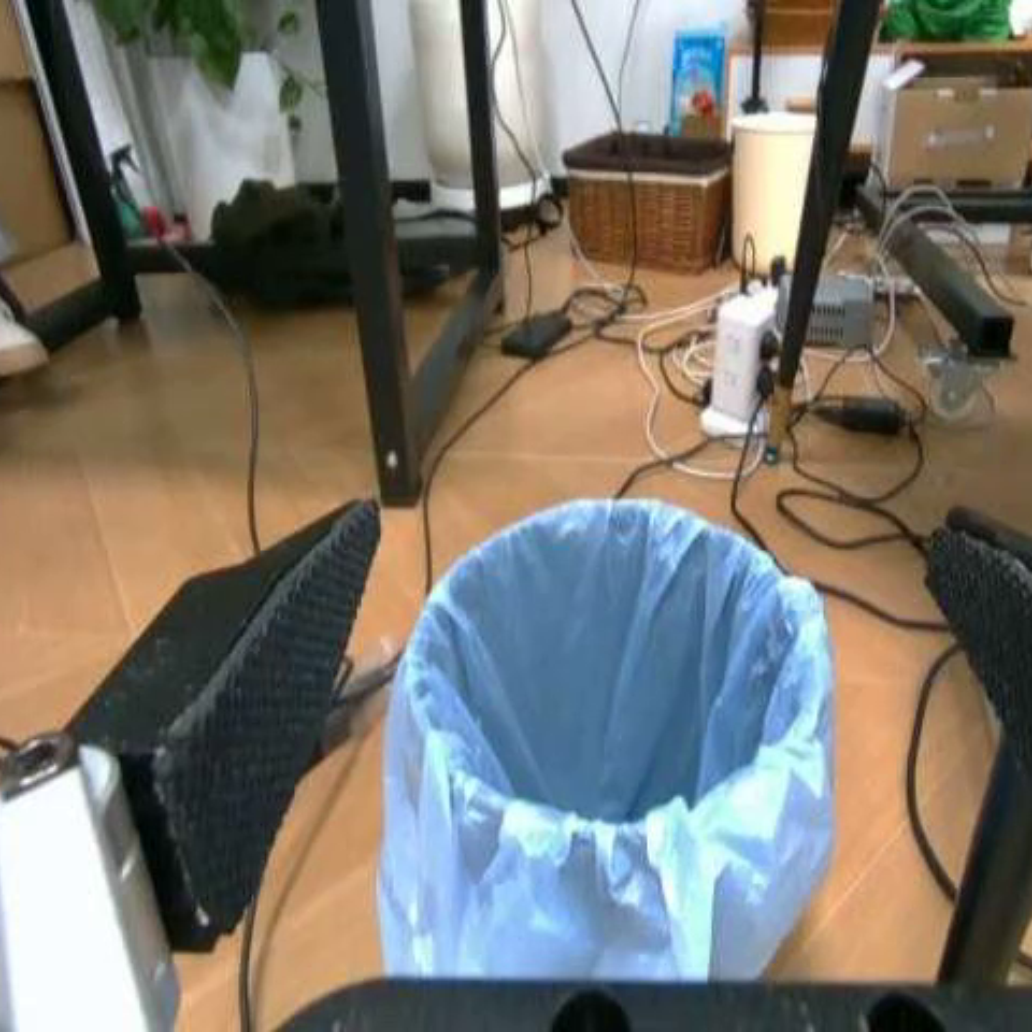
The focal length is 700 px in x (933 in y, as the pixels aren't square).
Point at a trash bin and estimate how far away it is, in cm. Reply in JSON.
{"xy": [611, 753], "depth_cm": 52.8}
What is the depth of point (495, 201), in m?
1.536
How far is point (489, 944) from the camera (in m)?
0.294
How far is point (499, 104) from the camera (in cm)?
204.4
